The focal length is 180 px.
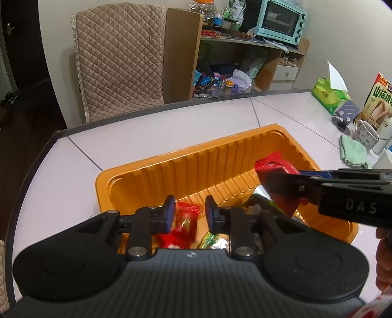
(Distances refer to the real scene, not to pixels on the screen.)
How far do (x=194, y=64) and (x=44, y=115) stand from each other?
1.62 m

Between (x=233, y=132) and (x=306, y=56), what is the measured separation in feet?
3.97

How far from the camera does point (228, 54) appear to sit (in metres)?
1.20

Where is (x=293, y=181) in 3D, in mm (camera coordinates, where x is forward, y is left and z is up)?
(130, -81, -22)

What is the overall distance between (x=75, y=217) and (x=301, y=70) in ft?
4.96

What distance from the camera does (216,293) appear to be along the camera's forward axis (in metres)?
0.04

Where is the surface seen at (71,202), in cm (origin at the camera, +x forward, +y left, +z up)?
(21.2, 17.1, -6.8)

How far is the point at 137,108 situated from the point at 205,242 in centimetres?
90.2

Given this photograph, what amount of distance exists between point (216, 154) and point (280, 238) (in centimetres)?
16.8

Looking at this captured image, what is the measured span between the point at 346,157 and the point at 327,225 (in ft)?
0.81

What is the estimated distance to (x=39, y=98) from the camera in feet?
5.09

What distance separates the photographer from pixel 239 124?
36.7 cm

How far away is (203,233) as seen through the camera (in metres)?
0.21

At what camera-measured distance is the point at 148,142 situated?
30.4cm

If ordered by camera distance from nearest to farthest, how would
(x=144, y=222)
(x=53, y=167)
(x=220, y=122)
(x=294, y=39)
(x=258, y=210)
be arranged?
(x=144, y=222) < (x=258, y=210) < (x=53, y=167) < (x=220, y=122) < (x=294, y=39)

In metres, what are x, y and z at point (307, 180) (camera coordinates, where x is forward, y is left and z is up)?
(0.116, -0.086, -0.019)

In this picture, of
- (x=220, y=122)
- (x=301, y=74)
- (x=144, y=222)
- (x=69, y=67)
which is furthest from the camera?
(x=301, y=74)

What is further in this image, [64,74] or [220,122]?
[64,74]

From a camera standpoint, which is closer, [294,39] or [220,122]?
[220,122]

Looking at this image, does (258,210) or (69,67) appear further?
(69,67)

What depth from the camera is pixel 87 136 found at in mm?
296

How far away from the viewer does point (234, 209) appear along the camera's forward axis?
102mm

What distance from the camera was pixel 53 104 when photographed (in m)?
1.49
